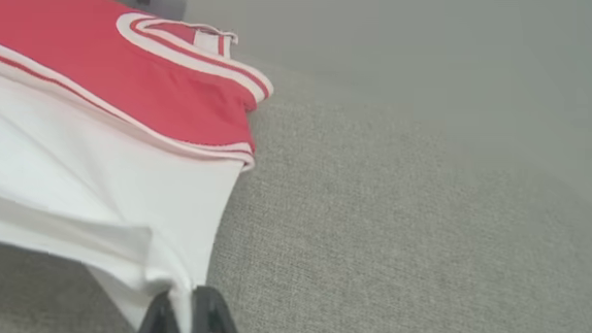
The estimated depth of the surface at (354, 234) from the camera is 228 millimetres.
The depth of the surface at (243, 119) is 215 millimetres.
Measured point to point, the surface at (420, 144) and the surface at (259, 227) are 139 millimetres apart.
